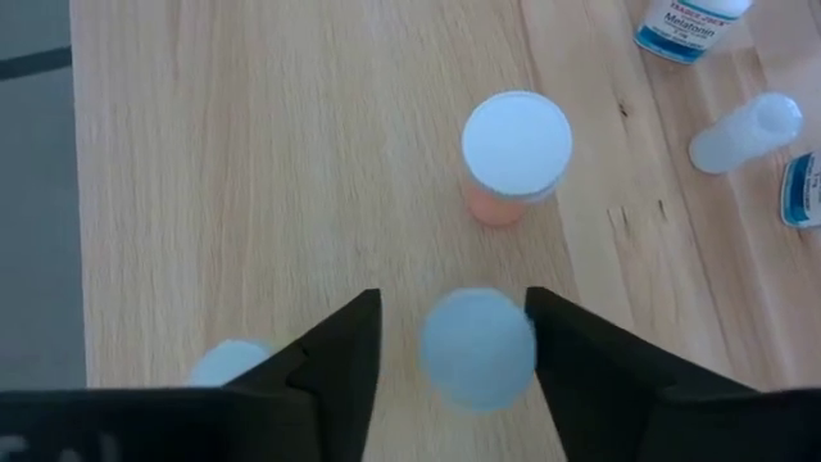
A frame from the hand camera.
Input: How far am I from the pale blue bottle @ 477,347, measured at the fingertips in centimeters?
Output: 1.8 centimetres.
